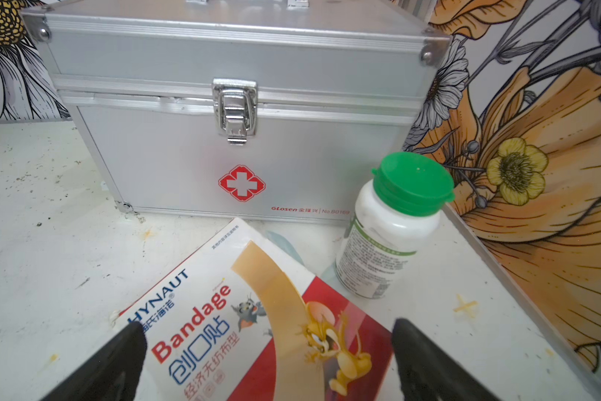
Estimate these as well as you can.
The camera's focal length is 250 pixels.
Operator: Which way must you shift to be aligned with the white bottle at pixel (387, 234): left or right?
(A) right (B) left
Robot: A
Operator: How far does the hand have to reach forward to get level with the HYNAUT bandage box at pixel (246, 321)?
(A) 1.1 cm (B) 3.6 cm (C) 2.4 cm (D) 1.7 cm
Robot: B
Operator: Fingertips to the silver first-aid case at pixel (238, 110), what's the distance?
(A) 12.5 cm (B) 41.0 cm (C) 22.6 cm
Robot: A
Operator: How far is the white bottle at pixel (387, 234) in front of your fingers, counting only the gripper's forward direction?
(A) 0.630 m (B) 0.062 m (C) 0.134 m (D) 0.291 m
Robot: B
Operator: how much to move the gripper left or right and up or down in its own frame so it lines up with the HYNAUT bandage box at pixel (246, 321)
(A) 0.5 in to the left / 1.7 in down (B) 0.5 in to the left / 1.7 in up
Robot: A
